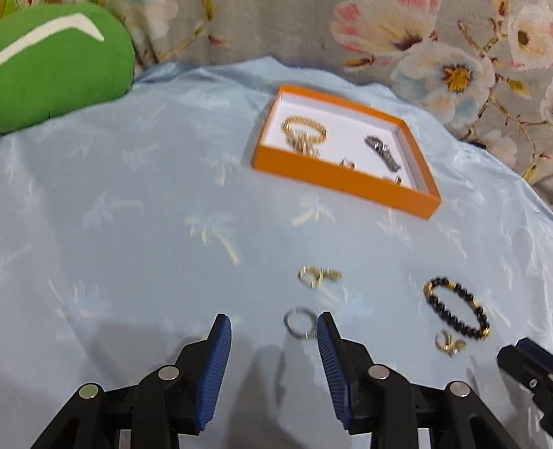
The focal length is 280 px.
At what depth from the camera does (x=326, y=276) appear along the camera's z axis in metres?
0.190

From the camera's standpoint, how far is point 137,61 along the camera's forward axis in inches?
17.92

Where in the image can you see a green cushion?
(42, 67)

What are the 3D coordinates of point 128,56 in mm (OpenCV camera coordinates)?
(-265, -312, 388)

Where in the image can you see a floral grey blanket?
[409, 12]

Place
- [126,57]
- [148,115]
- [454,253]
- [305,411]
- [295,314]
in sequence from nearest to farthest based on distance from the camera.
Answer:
1. [305,411]
2. [295,314]
3. [454,253]
4. [148,115]
5. [126,57]

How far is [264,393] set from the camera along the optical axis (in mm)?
121

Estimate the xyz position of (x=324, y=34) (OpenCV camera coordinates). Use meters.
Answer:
(0.085, -0.339, 0.407)

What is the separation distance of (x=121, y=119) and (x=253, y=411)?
35.0cm

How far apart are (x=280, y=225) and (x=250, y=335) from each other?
0.325 feet

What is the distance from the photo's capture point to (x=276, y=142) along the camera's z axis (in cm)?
32.4

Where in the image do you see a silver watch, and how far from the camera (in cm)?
(382, 150), 36.0 cm

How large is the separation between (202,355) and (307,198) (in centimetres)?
19.7

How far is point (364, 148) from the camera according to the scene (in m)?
0.364

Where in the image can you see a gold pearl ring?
[450,344]

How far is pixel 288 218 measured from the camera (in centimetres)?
23.1

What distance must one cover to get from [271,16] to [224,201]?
382 mm

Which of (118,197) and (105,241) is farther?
(118,197)

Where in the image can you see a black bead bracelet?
(456,308)

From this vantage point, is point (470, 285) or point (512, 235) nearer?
point (470, 285)

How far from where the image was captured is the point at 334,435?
10.8 centimetres

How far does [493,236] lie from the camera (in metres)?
0.304

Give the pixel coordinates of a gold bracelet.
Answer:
(303, 131)
